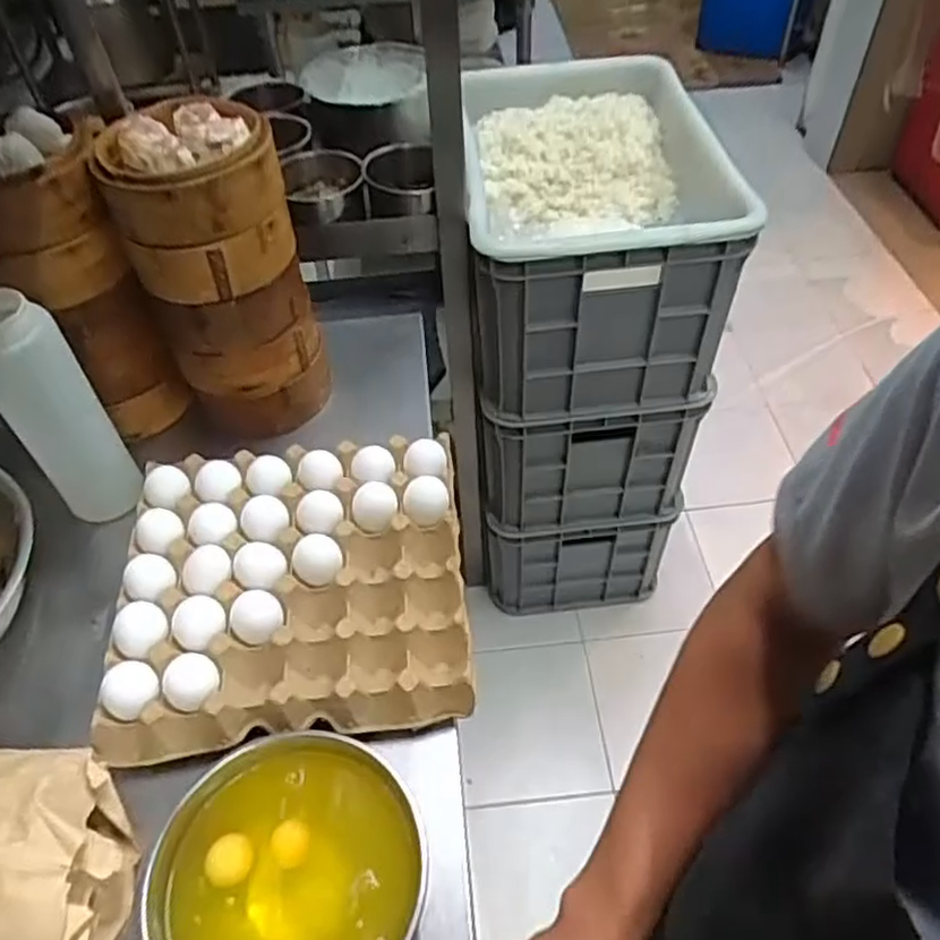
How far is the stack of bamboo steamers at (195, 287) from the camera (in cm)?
71.4
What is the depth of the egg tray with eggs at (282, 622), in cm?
63.9
